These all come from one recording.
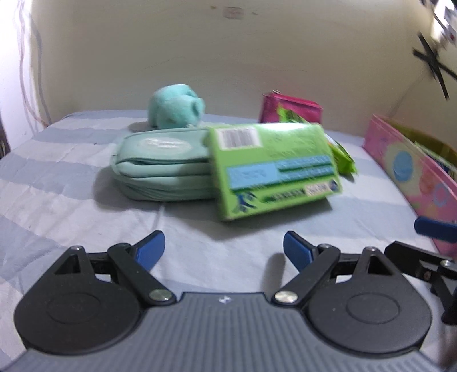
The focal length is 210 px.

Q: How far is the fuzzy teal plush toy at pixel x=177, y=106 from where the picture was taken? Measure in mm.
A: 284 mm.
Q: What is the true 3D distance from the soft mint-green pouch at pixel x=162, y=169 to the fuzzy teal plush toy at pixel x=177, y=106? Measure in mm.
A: 137 mm.
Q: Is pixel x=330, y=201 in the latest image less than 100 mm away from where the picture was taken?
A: No.
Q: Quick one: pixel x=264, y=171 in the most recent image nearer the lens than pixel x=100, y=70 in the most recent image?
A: Yes.
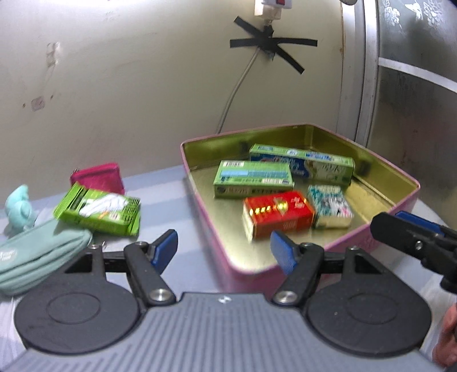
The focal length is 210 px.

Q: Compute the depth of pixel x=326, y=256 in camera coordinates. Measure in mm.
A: 95 mm.
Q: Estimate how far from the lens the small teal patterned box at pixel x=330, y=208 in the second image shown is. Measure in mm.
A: 265 mm.
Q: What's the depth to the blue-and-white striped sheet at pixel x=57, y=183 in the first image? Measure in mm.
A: 208 mm.
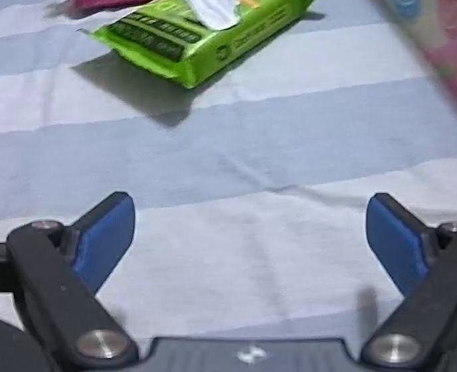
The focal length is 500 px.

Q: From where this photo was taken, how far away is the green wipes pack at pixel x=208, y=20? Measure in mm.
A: 265 mm.
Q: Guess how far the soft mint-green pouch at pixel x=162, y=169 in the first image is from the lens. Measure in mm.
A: 188 mm.
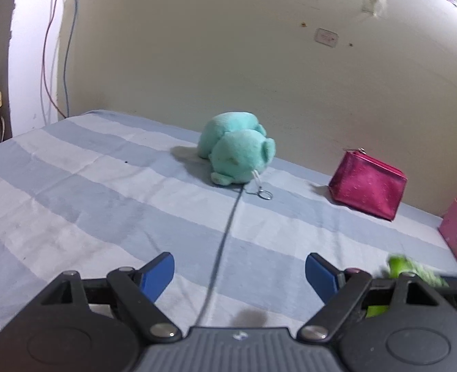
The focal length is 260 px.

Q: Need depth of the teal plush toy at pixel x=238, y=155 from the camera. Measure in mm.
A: 282 mm.
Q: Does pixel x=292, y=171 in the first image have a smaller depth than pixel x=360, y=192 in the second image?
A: Yes.
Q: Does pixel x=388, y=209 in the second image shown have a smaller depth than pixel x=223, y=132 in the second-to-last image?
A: No.
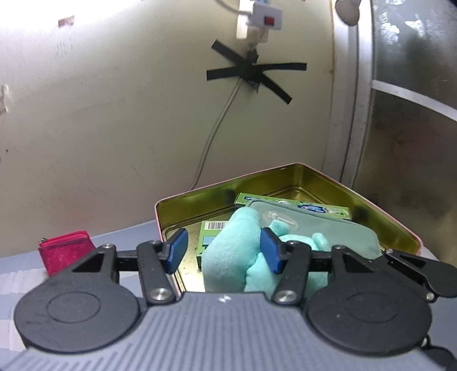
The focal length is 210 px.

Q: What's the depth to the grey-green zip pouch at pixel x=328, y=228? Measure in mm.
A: 279 mm.
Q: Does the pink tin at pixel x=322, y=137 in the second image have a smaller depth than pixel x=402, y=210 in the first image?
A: No.
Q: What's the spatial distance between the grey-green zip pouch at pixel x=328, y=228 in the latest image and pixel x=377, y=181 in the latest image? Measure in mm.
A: 332 mm.
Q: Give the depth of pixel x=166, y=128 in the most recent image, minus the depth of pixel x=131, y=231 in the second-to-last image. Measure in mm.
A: 141 mm.
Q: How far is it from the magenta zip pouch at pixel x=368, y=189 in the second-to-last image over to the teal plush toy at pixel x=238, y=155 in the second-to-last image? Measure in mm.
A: 180 mm.
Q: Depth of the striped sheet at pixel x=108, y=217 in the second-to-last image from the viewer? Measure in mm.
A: 211 mm.
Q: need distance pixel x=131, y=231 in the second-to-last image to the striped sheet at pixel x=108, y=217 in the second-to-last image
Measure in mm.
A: 30 mm.
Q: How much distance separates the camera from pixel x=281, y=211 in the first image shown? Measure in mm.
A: 198 mm.
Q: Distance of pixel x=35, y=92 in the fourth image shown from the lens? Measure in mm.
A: 444 mm.
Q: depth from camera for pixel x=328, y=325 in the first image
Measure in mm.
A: 44 mm.
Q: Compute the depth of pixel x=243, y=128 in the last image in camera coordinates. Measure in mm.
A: 407 mm.
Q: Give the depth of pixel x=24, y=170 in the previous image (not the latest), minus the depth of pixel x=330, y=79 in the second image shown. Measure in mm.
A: -239 mm.
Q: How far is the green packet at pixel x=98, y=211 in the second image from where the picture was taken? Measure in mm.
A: 267 mm.
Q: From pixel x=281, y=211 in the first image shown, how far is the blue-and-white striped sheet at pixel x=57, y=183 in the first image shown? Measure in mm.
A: 264 mm.
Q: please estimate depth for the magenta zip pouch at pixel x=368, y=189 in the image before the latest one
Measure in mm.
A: 305 mm.
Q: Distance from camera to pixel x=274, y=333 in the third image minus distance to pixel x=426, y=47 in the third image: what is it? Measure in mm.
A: -89 mm.
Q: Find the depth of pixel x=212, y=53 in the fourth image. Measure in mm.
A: 385 mm.
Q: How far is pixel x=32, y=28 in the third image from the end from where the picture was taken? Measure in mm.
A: 345 mm.
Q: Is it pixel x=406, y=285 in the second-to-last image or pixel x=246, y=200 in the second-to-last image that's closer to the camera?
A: Pixel x=406, y=285 in the second-to-last image.
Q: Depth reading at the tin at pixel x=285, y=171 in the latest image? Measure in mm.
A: 421 mm.
